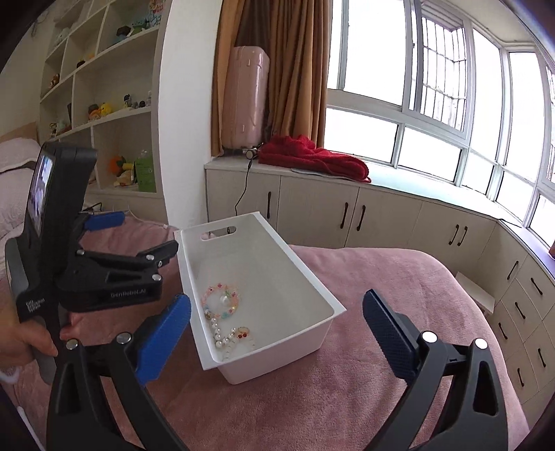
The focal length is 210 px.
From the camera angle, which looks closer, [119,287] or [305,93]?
[119,287]

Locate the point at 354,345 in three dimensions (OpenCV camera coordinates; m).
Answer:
(0.122, 0.182, 0.289)

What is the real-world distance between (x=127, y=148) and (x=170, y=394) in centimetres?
90.6

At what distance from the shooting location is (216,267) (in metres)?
0.45

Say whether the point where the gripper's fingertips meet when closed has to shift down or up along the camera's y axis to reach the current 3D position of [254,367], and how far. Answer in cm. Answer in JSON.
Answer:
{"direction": "down", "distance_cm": 13.4}

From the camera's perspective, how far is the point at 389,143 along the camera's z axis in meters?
1.32

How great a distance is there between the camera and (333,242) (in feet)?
3.40

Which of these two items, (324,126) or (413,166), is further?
(413,166)

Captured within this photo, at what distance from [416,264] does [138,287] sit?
1.788 ft

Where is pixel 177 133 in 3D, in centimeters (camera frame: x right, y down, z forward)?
(-35.4, -34.2, 63.8)

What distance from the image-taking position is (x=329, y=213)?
962 millimetres

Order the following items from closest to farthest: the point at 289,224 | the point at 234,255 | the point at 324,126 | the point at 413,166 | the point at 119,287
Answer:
1. the point at 119,287
2. the point at 234,255
3. the point at 289,224
4. the point at 324,126
5. the point at 413,166

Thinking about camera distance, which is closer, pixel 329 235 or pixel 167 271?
pixel 167 271

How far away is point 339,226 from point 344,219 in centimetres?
4.5

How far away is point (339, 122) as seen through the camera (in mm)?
1301

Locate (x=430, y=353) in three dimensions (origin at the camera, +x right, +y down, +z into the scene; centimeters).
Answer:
(5.9, 4.7, 5.6)

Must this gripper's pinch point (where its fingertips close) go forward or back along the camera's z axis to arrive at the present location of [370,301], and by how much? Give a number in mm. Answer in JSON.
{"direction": "back", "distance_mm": 26}

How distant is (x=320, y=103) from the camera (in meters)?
1.13

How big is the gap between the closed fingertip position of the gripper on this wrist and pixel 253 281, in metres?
0.30

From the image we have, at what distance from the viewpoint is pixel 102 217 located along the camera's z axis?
0.18 meters

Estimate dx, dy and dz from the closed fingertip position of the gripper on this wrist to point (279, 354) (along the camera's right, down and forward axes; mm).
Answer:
(1, 118, 104)

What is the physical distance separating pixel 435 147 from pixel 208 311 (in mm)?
1818

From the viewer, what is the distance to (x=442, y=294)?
34.3cm

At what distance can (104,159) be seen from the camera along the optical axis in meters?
0.64

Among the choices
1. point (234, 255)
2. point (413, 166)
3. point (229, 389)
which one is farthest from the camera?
point (413, 166)

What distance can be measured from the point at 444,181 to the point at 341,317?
1.67m

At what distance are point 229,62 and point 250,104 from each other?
26.5 centimetres
